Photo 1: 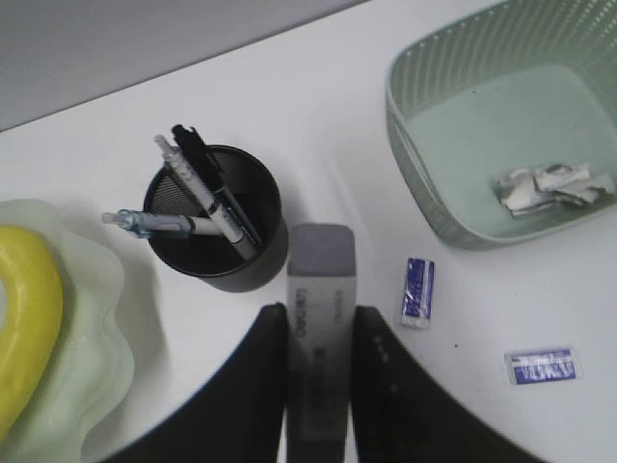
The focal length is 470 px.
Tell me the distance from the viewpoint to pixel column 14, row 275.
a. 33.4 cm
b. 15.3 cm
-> a. 33.4 cm
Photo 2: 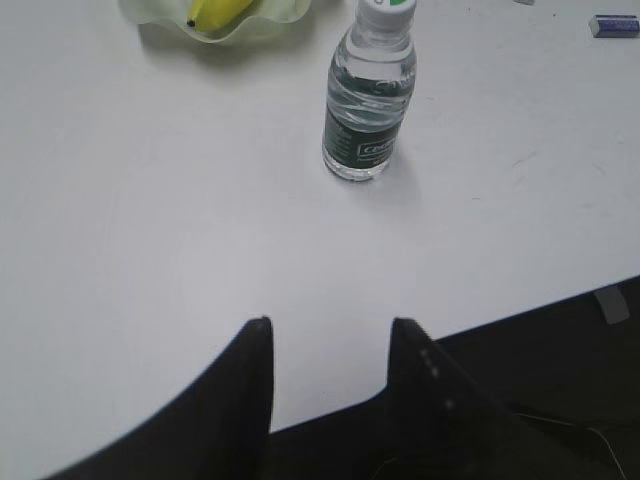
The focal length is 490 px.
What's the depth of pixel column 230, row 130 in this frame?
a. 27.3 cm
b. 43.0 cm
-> b. 43.0 cm
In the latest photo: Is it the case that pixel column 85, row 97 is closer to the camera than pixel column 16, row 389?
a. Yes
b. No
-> b. No
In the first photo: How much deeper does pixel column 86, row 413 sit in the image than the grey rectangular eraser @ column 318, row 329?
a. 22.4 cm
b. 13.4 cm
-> a. 22.4 cm
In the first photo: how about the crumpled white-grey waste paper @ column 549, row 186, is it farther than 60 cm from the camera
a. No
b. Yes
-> a. No
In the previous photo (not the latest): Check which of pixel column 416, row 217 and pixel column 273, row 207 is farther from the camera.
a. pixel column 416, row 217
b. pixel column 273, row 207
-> a. pixel column 416, row 217
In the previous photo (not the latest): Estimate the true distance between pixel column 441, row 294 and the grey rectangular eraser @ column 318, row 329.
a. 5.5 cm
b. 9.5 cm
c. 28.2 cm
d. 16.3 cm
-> c. 28.2 cm
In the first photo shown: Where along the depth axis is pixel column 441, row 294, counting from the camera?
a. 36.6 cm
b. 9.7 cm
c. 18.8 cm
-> a. 36.6 cm
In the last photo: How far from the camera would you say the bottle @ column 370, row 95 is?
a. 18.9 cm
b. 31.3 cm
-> b. 31.3 cm
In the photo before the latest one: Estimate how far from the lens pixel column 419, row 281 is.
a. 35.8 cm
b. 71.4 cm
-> a. 35.8 cm
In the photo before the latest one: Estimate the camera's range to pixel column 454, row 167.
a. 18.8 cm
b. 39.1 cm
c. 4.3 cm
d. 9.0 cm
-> b. 39.1 cm
